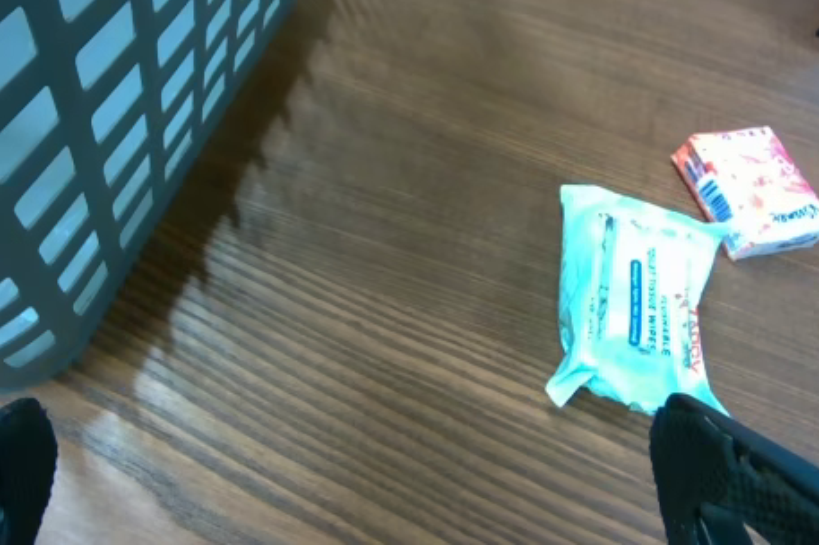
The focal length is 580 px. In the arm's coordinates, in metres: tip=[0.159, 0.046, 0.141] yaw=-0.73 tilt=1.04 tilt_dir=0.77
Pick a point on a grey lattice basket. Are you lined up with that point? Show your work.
Grey lattice basket: at (25, 36)
Spot straight below the gripper: (302, 528)
Gap right in the picture ≈ -0.074 m
Gap up in the picture ≈ 0.079 m
Picture right, in the arm's axes = (cos(yaw), sin(yaw)) = (cos(-0.73), sin(-0.73)) = (0.745, -0.667)
Picture up, in the arm's axes = (-sin(yaw), cos(yaw)) = (0.667, 0.745)
Move = gap right × picture right + gap up × picture up = -0.074 × (0.745, -0.667) + 0.079 × (0.667, 0.745) = (-0.002, 0.108) m
Target = tip + move = (0.159, 0.046) + (-0.002, 0.108) = (0.157, 0.154) m
Distance to move = √((-0.002)² + 0.108²) = 0.108 m
Lined up (within 0.02 m)? 0.108 ≥ 0.02, so no
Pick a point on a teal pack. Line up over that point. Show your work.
Teal pack: at (638, 250)
Spot straight below the gripper: (302, 528)
Gap right in the picture ≈ 0.152 m
Gap up in the picture ≈ 0.118 m
Picture right, in the arm's axes = (cos(yaw), sin(yaw)) = (cos(-0.73), sin(-0.73)) = (0.745, -0.667)
Picture up, in the arm's axes = (-sin(yaw), cos(yaw)) = (0.667, 0.745)
Move = gap right × picture right + gap up × picture up = 0.152 × (0.745, -0.667) + 0.118 × (0.667, 0.745) = (0.192, -0.013) m
Target = tip + move = (0.159, 0.046) + (0.192, -0.013) = (0.351, 0.033) m
Distance to move = √(0.192² + (-0.013)²) = 0.192 m
Lined up before the move (within 0.02 m)? 0.192 ≥ 0.02, so no
